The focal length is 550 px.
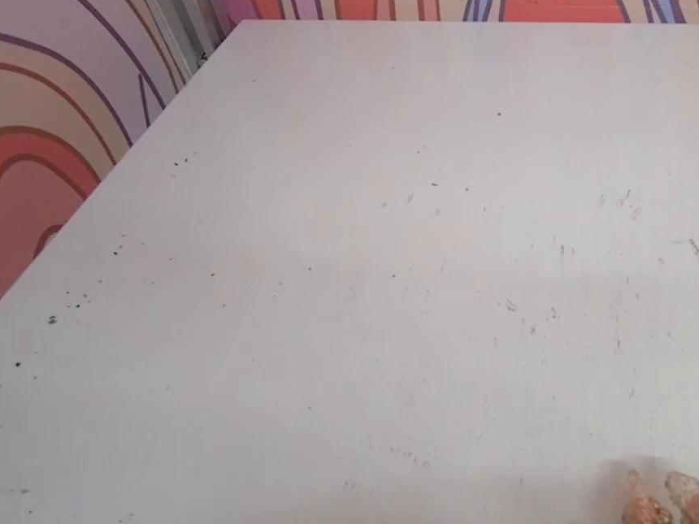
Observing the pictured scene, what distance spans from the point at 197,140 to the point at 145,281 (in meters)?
0.104

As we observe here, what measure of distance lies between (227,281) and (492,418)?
0.134 meters

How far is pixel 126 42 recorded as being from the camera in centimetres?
42.5

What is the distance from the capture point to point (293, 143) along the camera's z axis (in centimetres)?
32.8

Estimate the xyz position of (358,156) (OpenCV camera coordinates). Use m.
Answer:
(0.008, -0.051, 0.306)

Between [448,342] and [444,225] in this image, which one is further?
[444,225]

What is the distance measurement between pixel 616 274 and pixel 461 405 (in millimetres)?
86

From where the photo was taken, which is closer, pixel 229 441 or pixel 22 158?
pixel 229 441

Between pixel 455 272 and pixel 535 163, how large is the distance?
8.1 centimetres

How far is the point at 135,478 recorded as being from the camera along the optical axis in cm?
20.3

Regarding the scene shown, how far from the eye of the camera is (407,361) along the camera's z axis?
0.207 m

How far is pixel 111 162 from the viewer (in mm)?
408

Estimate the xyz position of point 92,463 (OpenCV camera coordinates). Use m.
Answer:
(-0.085, 0.067, 0.212)

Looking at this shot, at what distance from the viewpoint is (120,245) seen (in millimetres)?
295

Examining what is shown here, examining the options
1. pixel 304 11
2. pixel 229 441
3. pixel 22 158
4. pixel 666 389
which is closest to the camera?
pixel 666 389

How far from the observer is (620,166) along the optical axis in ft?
0.840

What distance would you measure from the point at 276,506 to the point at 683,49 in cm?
33.2

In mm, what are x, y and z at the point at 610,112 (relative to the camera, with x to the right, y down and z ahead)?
(144, -79, 288)

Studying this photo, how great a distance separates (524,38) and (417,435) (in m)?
0.281

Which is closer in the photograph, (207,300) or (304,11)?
(207,300)

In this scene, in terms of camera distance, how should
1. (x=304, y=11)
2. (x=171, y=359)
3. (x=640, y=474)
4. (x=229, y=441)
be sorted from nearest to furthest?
(x=640, y=474) → (x=229, y=441) → (x=171, y=359) → (x=304, y=11)

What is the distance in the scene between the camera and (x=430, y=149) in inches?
11.70

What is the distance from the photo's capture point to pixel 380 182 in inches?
11.29
